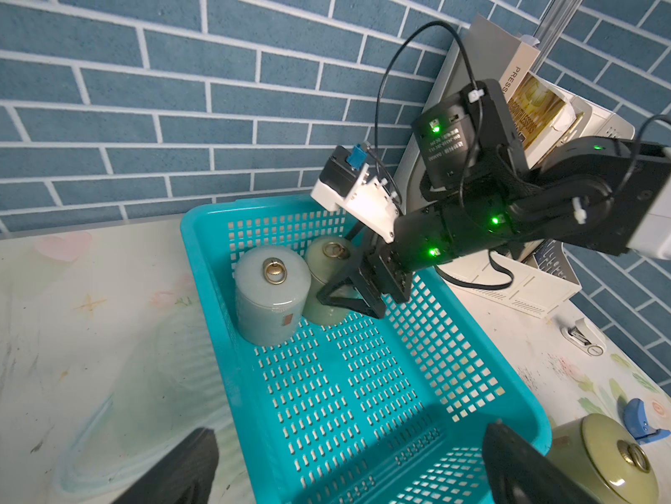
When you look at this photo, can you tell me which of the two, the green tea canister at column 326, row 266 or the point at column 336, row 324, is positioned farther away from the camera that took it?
the point at column 336, row 324
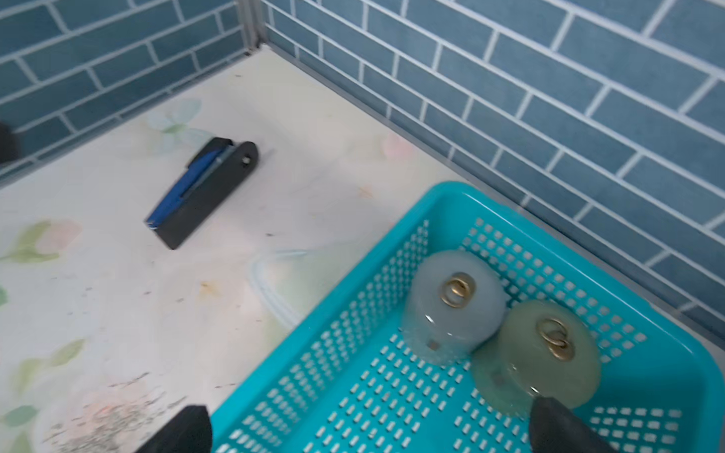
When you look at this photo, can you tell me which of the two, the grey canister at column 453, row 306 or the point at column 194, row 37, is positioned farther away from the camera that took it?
the point at column 194, row 37
